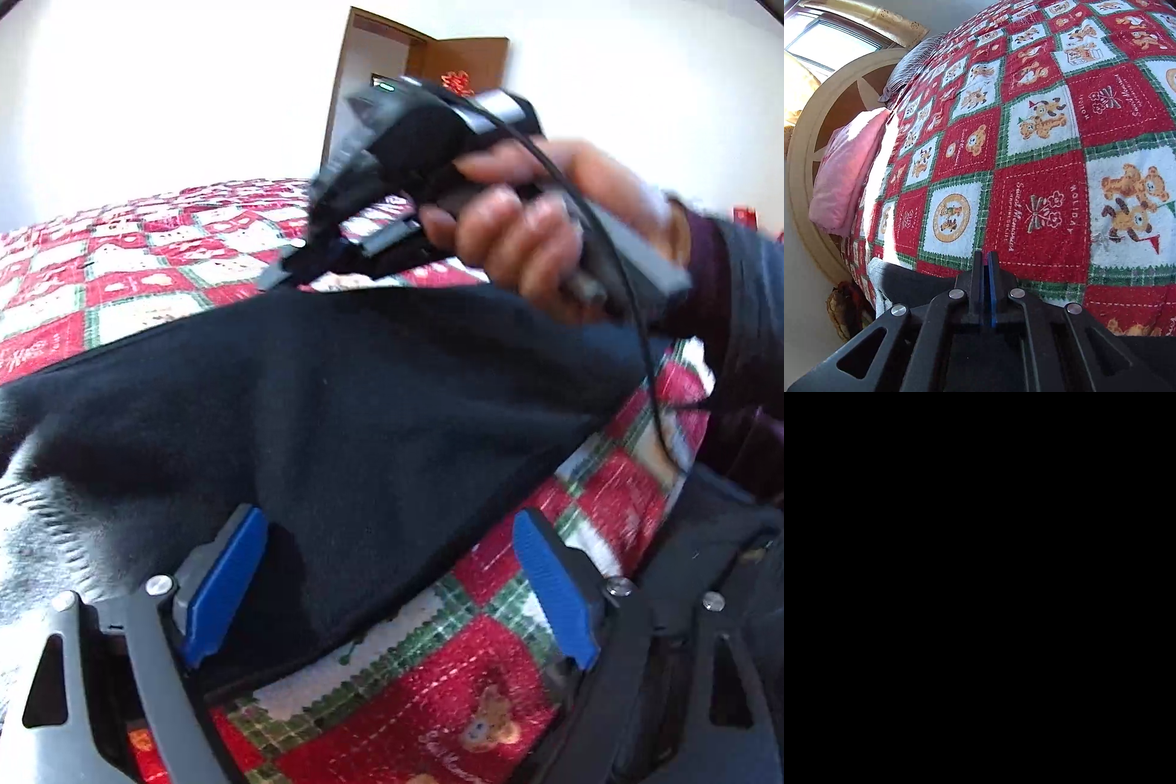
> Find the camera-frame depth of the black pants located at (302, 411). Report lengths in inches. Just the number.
5.8
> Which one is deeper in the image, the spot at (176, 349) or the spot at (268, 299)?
spot at (268, 299)
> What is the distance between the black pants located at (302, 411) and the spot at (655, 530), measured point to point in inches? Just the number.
9.3
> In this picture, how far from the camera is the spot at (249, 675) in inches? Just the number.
2.9
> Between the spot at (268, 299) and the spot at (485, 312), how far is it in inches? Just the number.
5.8
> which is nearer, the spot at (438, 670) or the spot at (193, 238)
spot at (438, 670)
